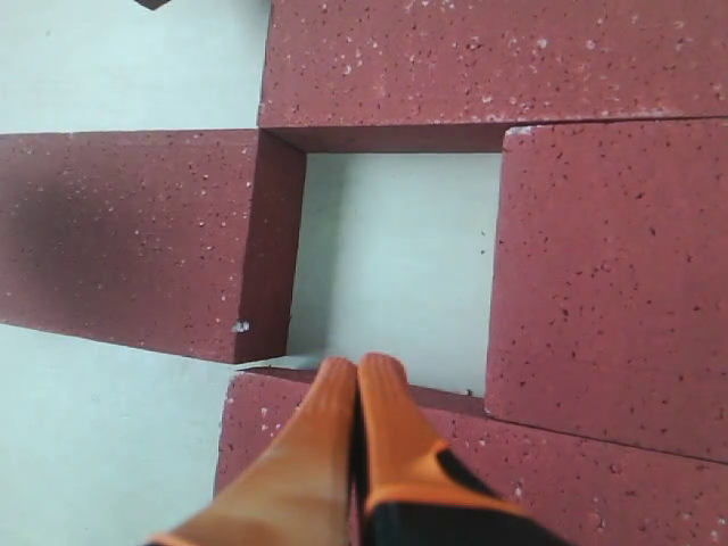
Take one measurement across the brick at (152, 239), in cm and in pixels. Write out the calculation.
Physical span ≈ 11.9 cm
Endpoints: (152, 132), (152, 349)
Span in the image = 349 - 132 = 217 px
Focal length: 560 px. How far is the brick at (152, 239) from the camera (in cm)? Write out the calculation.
Depth = focal length * physical span / span in the image = 560 * 11.9 / 217 = 30.7 cm
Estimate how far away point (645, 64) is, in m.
0.213
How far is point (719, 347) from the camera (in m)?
0.194
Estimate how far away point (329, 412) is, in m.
0.091
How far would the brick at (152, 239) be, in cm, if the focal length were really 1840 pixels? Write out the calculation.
Depth = focal length * physical span / span in the image = 1840 * 11.9 / 217 = 100.9 cm
